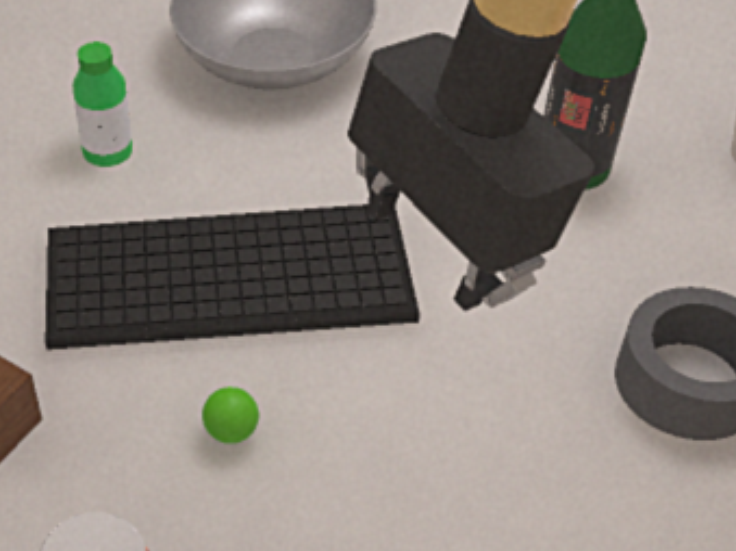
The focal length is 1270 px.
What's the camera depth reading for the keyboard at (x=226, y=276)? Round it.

around 104 centimeters

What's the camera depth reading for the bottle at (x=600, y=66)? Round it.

around 106 centimeters

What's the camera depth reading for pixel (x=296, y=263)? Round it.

around 106 centimeters

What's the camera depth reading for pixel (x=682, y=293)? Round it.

around 101 centimeters

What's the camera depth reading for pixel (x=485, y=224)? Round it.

around 65 centimeters

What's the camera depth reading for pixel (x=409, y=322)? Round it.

around 104 centimeters

